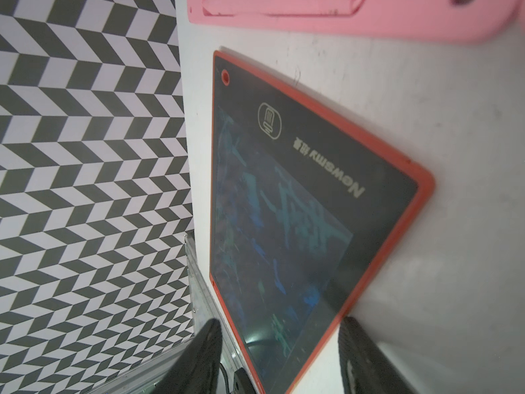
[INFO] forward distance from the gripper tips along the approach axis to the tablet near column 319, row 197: 0.7 in.
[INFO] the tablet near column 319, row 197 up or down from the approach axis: Up.
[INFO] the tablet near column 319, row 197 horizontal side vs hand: Right.
